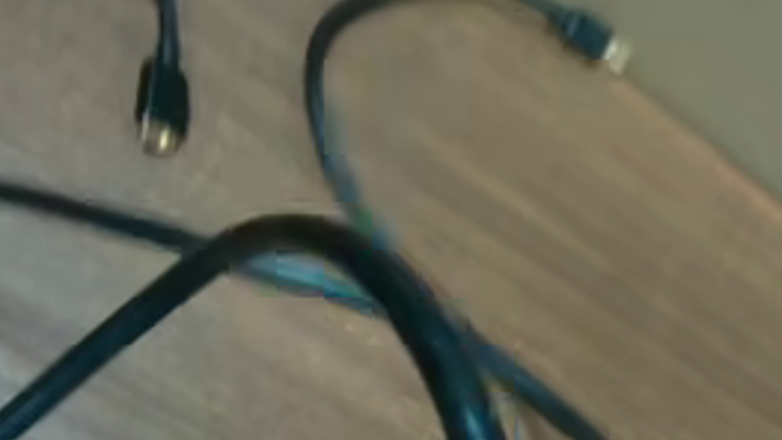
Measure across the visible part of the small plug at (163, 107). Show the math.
Actual size: about 3.0 cm
Opposite edges: (163, 60), (163, 153)
Size in pixels = 153 - 60 = 93 px
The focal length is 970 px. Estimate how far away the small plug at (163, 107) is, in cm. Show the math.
Distance = focal length * actual size / size in pixels = 970 * 3.0 / 93 = 31.3 cm
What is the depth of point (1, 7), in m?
0.290
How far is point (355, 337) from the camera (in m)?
0.302
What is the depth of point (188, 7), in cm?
32.1
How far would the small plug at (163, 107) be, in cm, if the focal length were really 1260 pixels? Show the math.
Distance = focal length * actual size / size in pixels = 1260 * 3.0 / 93 = 40.6 cm
